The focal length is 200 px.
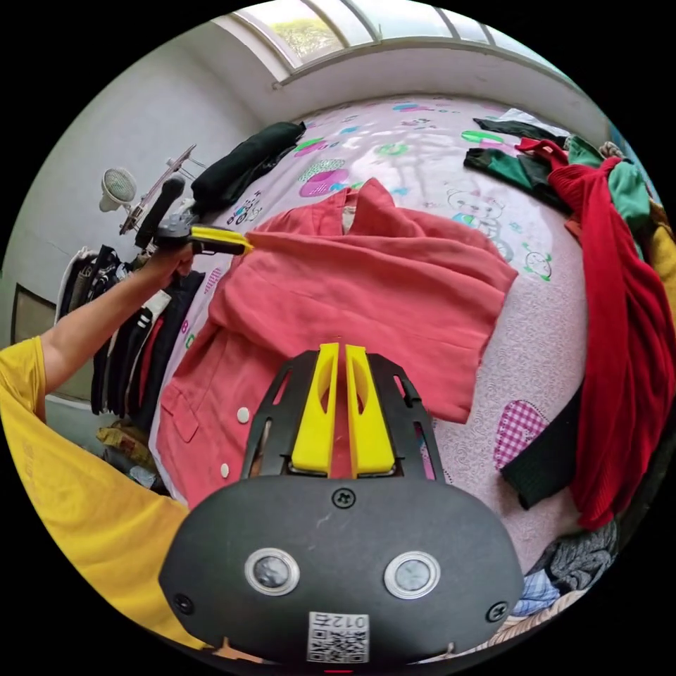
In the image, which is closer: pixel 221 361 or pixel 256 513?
pixel 256 513

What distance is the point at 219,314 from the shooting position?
333 mm

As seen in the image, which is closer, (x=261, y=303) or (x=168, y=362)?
(x=261, y=303)

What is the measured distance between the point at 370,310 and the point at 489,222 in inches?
10.74

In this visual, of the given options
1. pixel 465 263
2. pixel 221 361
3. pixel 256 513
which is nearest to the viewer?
pixel 256 513

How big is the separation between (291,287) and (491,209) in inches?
14.90

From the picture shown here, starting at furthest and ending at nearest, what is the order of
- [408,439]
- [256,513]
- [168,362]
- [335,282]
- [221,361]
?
[168,362] → [221,361] → [335,282] → [408,439] → [256,513]

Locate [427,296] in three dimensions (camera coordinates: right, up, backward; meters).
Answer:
(0.104, 0.054, -0.208)

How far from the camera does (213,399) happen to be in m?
0.340

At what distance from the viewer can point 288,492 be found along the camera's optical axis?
0.147ft

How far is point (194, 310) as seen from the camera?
19.26 inches

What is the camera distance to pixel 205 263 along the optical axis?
0.559 m

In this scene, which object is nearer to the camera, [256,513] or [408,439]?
[256,513]

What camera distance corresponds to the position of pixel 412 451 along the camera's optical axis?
0.199 ft

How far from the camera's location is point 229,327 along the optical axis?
32.3 centimetres

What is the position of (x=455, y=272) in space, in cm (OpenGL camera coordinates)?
(14.3, 8.6, -20.3)

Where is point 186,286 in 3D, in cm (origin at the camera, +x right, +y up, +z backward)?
(-47.3, 18.2, -50.4)

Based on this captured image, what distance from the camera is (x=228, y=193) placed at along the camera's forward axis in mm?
619

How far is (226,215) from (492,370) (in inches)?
38.10

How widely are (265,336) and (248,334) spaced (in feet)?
0.155

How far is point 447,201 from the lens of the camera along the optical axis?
0.276 meters

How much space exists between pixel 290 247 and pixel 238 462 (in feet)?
1.200

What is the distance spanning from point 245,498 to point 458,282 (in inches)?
9.56
